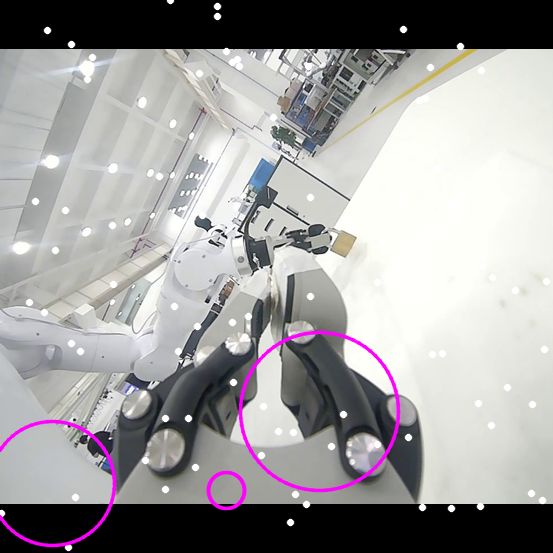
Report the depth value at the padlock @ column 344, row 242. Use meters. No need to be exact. 0.5 m
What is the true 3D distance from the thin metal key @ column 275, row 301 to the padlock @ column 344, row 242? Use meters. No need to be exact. 0.4 m
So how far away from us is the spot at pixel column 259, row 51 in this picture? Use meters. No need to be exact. 5.4 m
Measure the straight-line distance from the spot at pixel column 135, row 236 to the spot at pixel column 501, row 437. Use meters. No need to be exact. 6.8 m
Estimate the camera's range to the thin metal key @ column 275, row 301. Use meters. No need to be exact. 0.1 m
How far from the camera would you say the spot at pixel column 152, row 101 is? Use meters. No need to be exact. 4.4 m
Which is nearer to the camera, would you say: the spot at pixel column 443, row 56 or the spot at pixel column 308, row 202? the spot at pixel column 308, row 202
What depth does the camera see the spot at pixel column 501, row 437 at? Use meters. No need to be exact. 0.2 m
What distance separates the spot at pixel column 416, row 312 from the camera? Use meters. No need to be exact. 0.3 m
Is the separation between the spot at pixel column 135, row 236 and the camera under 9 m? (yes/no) yes
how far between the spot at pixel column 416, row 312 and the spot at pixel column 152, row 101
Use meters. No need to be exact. 5.7 m
